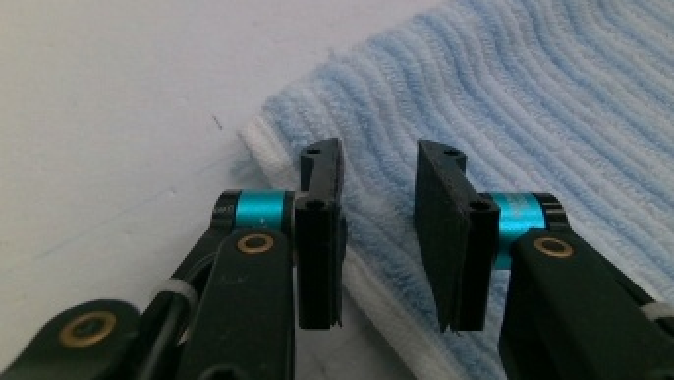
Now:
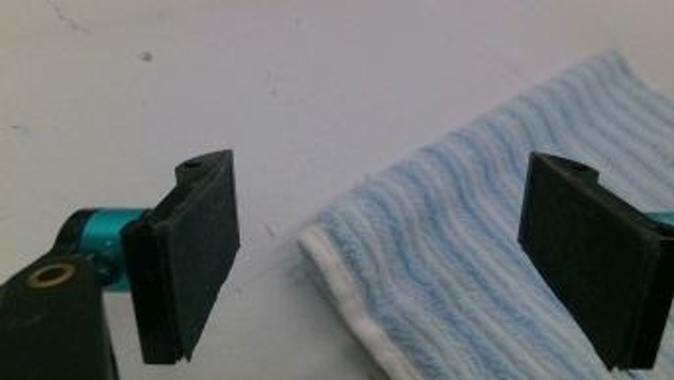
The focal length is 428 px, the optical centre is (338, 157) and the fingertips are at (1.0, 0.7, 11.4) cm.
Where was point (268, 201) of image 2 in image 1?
[219, 90]
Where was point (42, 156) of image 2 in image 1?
out of view
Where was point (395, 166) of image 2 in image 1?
[371, 38]
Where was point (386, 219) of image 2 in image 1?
[348, 103]
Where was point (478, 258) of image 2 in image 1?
[477, 148]
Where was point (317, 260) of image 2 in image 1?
[259, 160]
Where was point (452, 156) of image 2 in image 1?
[448, 22]
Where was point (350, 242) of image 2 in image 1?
[300, 137]
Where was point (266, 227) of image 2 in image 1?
[213, 118]
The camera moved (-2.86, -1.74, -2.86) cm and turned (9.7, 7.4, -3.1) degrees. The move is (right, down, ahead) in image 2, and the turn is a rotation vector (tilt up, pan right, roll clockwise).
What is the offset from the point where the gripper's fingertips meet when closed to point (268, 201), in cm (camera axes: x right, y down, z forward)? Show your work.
In image 1: (219, 90)
Lens distortion: small
Without the rotation = (219, 90) rotated by (-9.7, -7.4, 3.1) degrees = (161, 154)
Shift in x = 161 − 268 = -107 px
Pixels from centre = 161 − 338 = -177 px
Depth = (focal length × move right − pixels from centre × move ahead) ÷ shift = (428 × (-2.86) − (-177) × (-2.86)) ÷ (-107) = (-1224.08 − 506.22) ÷ (-107) = -1730.3 ÷ (-107) = 16.2 cm
Right of the camera = (x − centre x) × depth ÷ focal length = (268 − 338) × 16.2 ÷ 428 = -2.6 cm
Down from the camera = (y − centre y) × depth ÷ focal length = (201 − 157) × 16.2 ÷ 428 = 1.7 cm
Offset = (right, down, depth) − fingertips = (-2.6, 1.7, 16.2) − (1.0, 0.7, 11.4) = (-3.6, 1.0, 4.8) cm
Would closing now pinch that exact spot? no
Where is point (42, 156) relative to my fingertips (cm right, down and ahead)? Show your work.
In image 1: out of view, so can't triangulate
Estimated depth ≈ 14.7 cm
Right of the camera = (x − centre x) × depth ÷ focal length = (42 − 338) × 14.7 ÷ 428 = -10.2 cm
Down from the camera = (y − centre y) × depth ÷ focal length = (156 − 157) × 14.7 ÷ 428 = 0.0 cm
Offset = (right, down, depth) − fingertips = (-10.2, 0.0, 14.7) − (1.0, 0.7, 11.4) = (-11.2, -0.7, 3.3) cm
Would closing now pinch that exact spot? no
